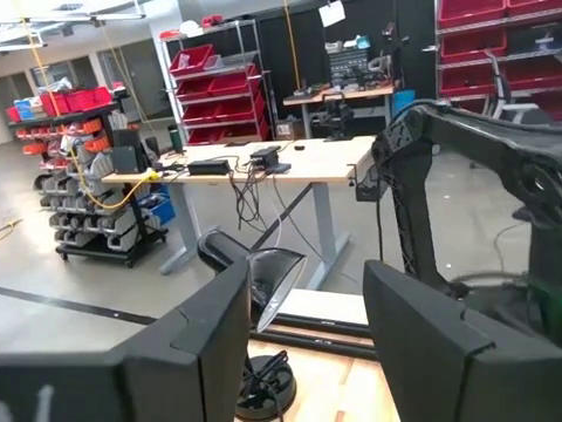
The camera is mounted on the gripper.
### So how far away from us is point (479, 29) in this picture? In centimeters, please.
376.6 cm

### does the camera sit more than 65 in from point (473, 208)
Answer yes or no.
Yes

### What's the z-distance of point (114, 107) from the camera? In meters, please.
2.799 m

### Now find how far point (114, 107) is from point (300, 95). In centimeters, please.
232.6 cm

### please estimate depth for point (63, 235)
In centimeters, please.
334.0 cm

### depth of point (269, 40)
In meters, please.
4.805 m

